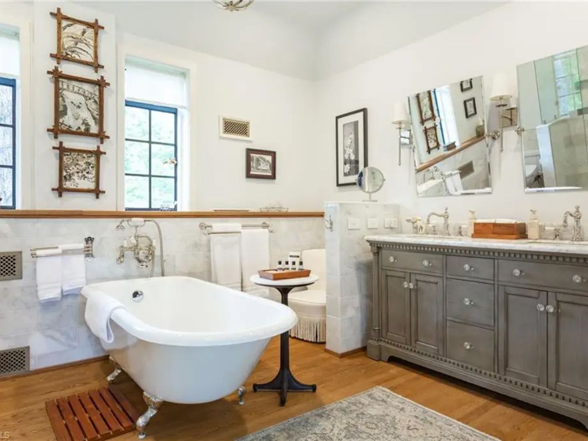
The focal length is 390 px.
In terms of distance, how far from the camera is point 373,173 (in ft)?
12.0

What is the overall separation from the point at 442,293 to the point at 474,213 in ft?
2.65

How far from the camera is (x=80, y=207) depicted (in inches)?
127

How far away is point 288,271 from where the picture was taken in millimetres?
2627

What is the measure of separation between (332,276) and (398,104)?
167 centimetres

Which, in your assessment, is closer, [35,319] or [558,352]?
[558,352]

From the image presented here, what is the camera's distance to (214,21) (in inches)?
151

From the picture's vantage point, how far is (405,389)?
2543 mm

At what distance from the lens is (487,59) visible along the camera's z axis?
119 inches

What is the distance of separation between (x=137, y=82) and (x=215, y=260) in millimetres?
1818

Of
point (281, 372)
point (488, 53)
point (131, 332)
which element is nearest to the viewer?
point (131, 332)

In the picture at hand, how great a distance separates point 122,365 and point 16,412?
672 millimetres

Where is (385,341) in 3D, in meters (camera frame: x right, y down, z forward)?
(0.72, 0.95, 3.05)

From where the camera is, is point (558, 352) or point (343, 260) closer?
point (558, 352)

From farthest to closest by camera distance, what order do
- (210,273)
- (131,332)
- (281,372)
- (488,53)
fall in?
(210,273), (488,53), (281,372), (131,332)

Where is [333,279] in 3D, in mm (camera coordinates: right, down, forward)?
(327, 493, 3212)

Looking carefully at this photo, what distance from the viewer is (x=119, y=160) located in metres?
3.42

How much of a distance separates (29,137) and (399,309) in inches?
125

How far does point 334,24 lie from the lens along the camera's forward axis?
428 cm

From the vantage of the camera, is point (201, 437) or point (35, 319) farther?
point (35, 319)

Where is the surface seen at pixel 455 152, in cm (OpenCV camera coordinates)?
(133, -56, 318)

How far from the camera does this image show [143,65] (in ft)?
12.0

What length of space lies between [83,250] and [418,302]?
2.54 m
